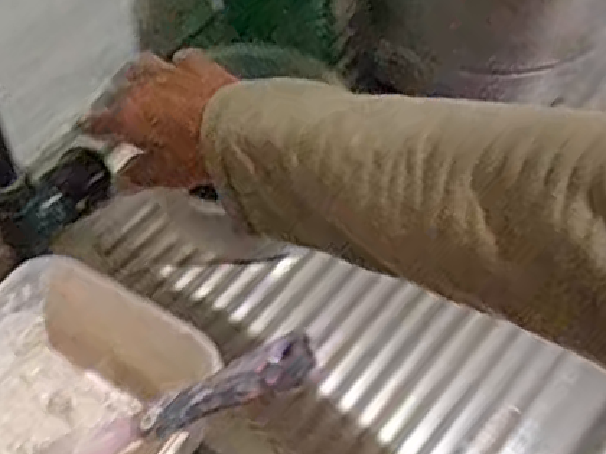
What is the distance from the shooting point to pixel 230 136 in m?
0.475

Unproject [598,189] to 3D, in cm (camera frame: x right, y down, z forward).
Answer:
(11.3, -1.3, 34.5)

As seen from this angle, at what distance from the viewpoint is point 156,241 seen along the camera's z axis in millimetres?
719

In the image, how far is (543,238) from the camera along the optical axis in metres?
0.360

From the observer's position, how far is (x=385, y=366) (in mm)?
665

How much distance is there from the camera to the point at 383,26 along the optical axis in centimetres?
72.4

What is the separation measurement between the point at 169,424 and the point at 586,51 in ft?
1.641

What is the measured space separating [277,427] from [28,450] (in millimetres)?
181

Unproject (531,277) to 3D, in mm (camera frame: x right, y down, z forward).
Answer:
(94, 22, 367)

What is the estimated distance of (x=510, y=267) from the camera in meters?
0.374

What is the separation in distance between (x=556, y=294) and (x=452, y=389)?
316 millimetres

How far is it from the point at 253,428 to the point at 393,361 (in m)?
0.133

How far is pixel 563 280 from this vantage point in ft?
1.169

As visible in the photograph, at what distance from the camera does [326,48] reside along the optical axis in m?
0.767

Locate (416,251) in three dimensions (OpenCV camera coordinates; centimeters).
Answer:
(5.3, 1.2, 41.0)

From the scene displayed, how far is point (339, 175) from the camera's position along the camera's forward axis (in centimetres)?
43.9
